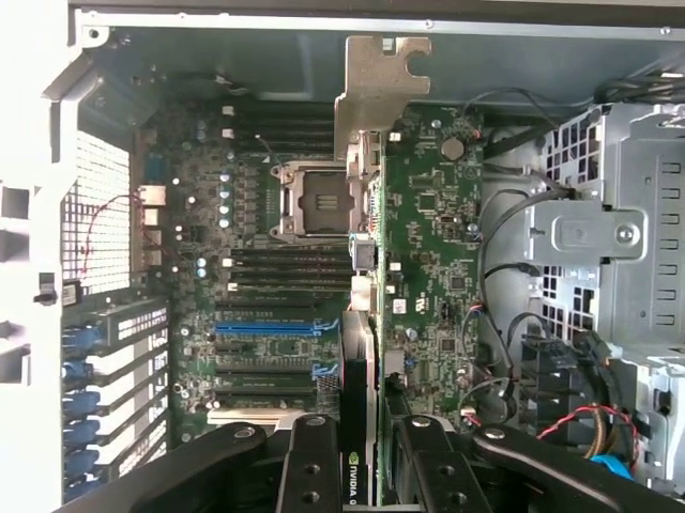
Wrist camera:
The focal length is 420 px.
### Does the metal bracket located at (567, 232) span more than 0.03 m in width?
(A) No (B) Yes
(B)

### When the metal bracket is moved to the CPU socket, does it go right or left in the photo?
(A) right (B) left
(B)

